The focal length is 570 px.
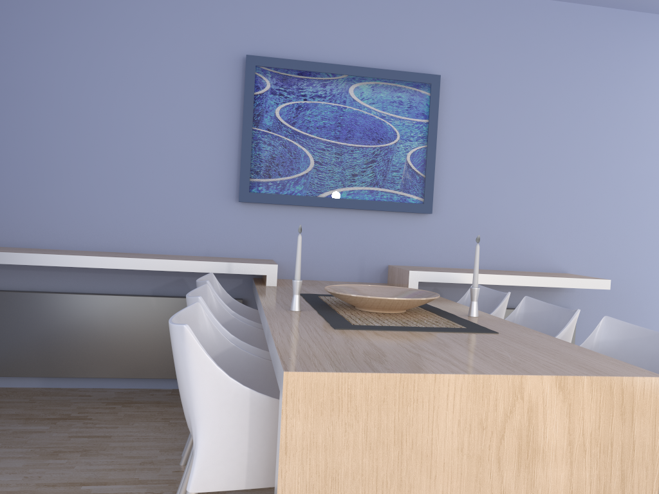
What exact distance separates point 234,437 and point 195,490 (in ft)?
0.54

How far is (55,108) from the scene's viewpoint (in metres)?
3.40

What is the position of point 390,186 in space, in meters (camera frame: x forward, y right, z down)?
(3.68, 0.40, -0.39)

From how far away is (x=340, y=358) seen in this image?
58.7 inches

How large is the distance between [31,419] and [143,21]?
2346 mm

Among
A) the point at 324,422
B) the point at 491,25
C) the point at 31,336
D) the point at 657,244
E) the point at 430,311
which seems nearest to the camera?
the point at 324,422

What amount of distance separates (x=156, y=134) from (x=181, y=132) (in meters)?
0.15

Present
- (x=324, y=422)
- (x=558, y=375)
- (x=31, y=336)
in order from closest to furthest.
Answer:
(x=324, y=422) → (x=558, y=375) → (x=31, y=336)

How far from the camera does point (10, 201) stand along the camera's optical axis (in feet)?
11.1

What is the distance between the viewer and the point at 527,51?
387 centimetres

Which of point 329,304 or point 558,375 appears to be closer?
point 558,375

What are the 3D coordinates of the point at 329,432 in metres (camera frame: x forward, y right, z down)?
(1.35, 0.00, 0.44)

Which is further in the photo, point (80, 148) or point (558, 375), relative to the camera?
point (80, 148)

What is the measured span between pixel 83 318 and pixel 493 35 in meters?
3.19

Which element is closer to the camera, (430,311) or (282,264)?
(430,311)

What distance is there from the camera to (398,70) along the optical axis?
12.2ft

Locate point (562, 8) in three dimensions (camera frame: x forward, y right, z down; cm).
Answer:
(390, 160, -163)

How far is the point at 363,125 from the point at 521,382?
249 cm

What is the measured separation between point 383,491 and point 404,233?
2526 mm

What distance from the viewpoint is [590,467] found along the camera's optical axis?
1.46 m

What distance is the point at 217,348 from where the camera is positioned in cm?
189

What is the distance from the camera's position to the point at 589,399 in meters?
1.45

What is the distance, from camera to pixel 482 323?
223 cm
